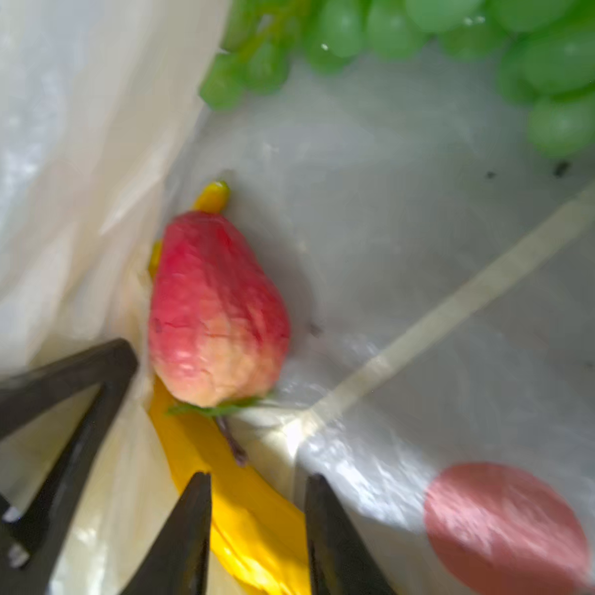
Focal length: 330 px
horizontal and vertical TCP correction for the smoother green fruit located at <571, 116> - 0.083 m right, then 0.088 m up
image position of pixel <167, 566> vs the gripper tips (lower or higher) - lower
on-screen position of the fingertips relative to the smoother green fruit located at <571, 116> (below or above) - below
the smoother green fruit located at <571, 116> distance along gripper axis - 0.035 m
